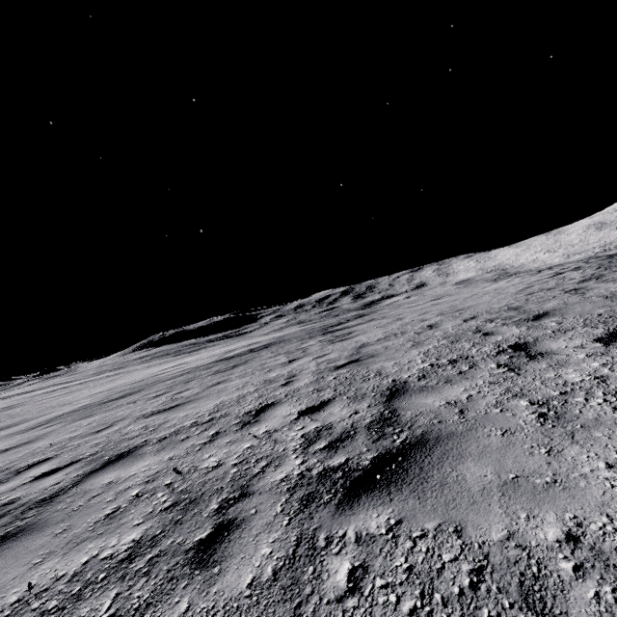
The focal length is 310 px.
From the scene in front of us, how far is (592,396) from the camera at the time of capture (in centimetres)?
282

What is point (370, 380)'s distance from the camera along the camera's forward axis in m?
5.07

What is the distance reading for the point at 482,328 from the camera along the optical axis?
670 centimetres

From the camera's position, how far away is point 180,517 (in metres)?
2.64

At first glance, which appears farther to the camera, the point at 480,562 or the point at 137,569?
the point at 137,569

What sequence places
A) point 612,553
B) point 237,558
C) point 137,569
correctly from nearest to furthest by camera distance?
point 612,553, point 237,558, point 137,569

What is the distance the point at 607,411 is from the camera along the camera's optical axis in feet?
8.34

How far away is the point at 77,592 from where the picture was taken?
2107 millimetres

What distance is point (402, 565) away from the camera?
66.5 inches

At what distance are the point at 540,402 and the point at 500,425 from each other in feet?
1.89

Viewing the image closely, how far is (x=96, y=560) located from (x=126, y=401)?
343 inches

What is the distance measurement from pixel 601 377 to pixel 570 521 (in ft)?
7.11

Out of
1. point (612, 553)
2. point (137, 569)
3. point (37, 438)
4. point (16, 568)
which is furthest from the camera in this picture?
point (37, 438)

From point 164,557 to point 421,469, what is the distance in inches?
78.9

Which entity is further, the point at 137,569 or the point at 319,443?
the point at 319,443

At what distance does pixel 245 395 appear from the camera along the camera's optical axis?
20.5 feet

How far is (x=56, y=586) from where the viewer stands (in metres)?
2.21

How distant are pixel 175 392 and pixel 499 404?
833cm

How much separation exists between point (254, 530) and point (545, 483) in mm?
1991

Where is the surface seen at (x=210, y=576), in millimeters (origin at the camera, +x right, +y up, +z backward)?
(-617, -1693, -1945)

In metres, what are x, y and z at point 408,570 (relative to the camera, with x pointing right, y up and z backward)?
(0.54, -1.40, -1.65)

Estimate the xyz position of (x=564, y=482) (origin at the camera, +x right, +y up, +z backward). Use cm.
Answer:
(162, -110, -195)
